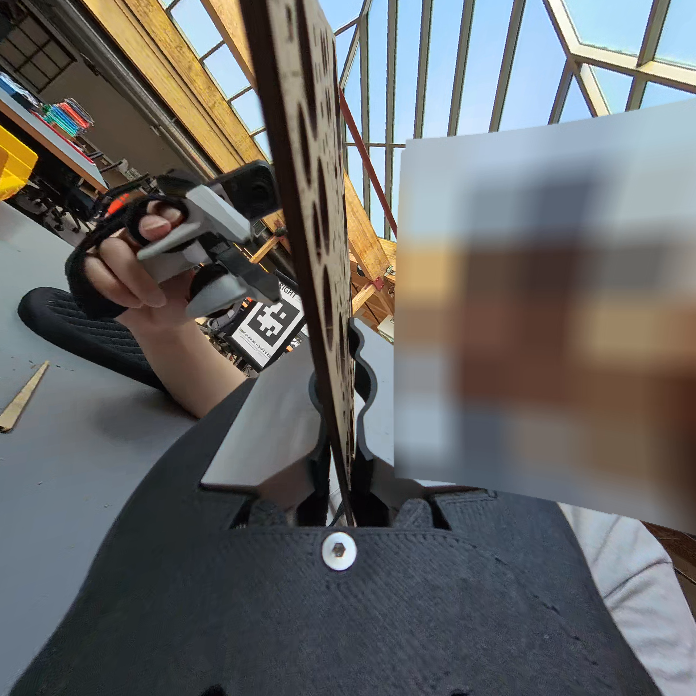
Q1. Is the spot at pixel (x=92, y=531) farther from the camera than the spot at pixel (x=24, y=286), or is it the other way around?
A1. spot at pixel (x=24, y=286)

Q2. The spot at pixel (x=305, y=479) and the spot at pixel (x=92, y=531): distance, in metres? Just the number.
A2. 0.200

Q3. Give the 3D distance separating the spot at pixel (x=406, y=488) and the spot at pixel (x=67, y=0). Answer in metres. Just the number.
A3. 8.135

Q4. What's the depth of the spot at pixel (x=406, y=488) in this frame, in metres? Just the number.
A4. 0.066

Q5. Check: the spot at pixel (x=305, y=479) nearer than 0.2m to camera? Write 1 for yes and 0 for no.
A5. 1

